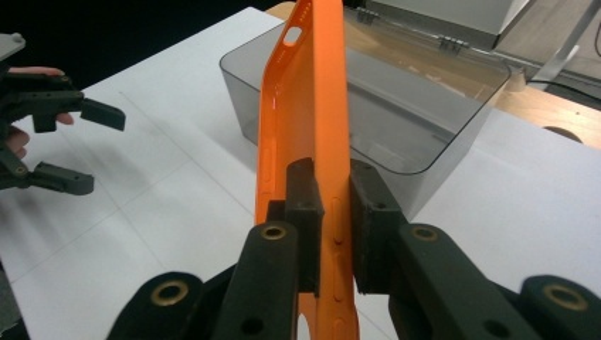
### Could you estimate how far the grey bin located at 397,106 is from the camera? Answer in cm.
About 39.1cm

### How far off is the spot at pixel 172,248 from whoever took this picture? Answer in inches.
About 11.6in

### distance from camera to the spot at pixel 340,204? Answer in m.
About 0.090m

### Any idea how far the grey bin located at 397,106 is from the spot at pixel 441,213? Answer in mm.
About 155mm

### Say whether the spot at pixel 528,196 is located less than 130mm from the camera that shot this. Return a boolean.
False

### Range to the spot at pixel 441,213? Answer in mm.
About 295mm

